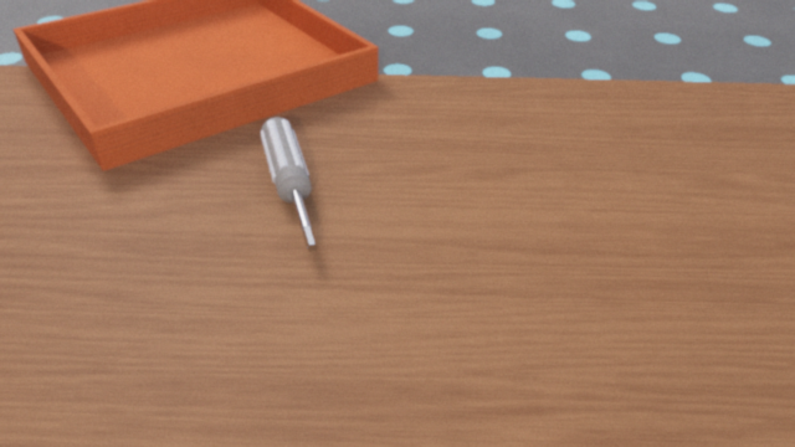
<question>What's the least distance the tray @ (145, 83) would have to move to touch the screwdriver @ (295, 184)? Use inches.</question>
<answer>0.8 inches</answer>
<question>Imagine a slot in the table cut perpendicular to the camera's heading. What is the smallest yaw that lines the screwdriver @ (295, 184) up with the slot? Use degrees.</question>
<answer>73°</answer>
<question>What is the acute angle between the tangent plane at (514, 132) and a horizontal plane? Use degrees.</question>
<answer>0°</answer>
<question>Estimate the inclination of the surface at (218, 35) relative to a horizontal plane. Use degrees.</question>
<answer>0°</answer>
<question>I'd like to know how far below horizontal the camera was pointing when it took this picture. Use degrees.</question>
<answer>39°</answer>
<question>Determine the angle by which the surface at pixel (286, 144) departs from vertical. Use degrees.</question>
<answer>81°</answer>
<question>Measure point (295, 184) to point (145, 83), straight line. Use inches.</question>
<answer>5.0 inches</answer>
